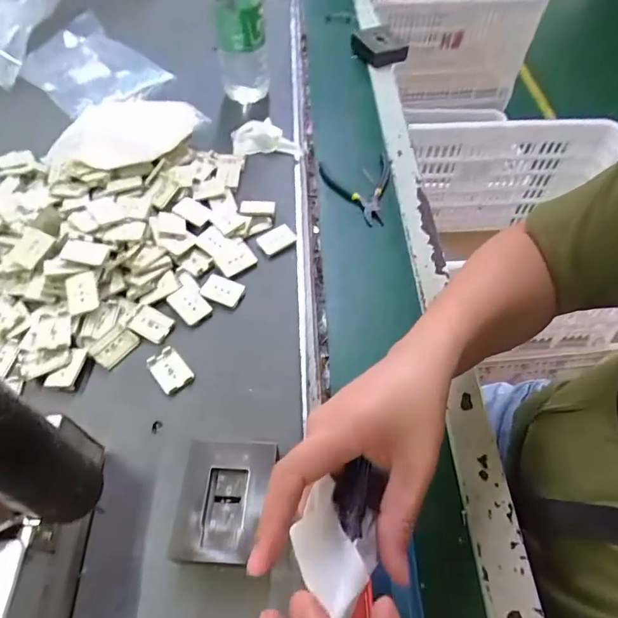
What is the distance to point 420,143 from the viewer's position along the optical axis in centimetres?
90.9

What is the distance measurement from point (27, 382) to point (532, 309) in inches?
16.55

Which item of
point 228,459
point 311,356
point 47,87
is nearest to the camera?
point 228,459

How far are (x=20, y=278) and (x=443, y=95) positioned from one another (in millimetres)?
1423

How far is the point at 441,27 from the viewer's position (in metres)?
1.445

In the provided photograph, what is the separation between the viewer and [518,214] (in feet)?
3.570

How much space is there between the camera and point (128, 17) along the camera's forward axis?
0.791m

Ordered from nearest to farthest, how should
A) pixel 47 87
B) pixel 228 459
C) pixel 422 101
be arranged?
pixel 228 459 → pixel 47 87 → pixel 422 101

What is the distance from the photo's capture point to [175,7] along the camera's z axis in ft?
2.775

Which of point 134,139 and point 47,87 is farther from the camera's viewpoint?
point 47,87

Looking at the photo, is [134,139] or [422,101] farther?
[422,101]

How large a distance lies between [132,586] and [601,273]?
0.405 meters

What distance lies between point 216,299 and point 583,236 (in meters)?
0.312

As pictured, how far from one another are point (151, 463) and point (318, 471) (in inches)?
7.86

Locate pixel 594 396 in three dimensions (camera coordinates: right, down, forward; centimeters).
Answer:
(24.8, 7.6, 39.7)

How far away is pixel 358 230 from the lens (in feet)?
1.801

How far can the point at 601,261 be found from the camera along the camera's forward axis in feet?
1.106

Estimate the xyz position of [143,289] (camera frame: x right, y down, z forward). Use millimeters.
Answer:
(-157, -18, 434)

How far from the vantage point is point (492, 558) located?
347mm

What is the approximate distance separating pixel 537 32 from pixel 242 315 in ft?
5.069

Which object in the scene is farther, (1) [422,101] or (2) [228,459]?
(1) [422,101]

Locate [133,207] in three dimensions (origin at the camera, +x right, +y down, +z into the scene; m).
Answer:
(-0.184, -0.106, 0.480)

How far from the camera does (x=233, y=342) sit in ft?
1.379
